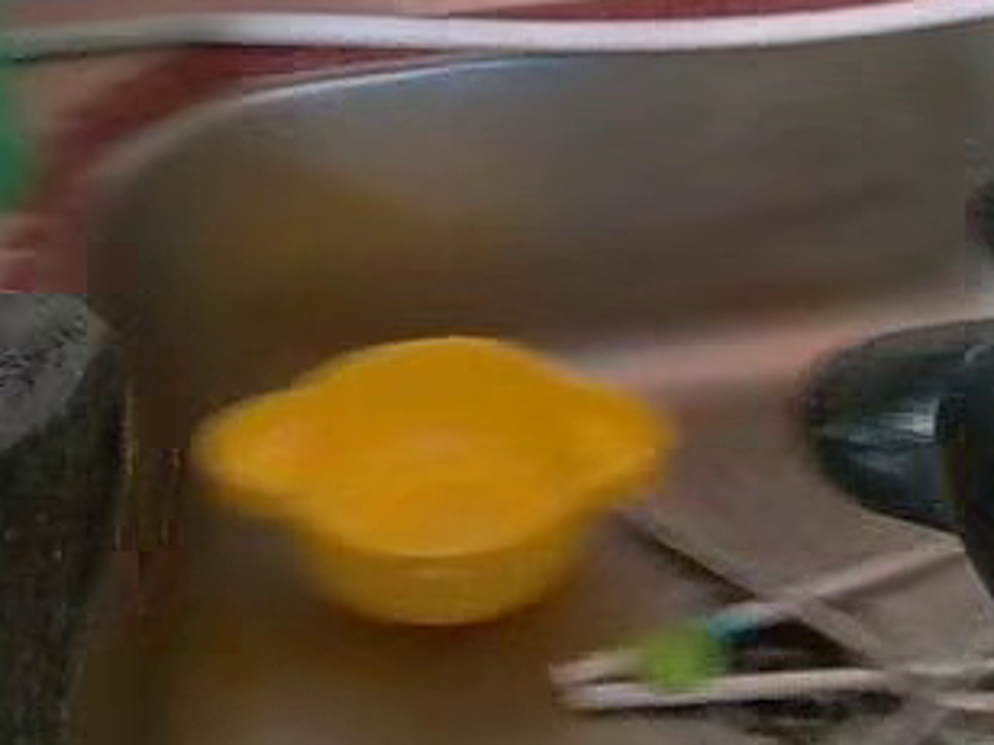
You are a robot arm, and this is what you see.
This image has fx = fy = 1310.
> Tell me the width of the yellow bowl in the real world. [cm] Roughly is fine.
11 centimetres.
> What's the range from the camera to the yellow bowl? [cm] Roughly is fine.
44 centimetres.
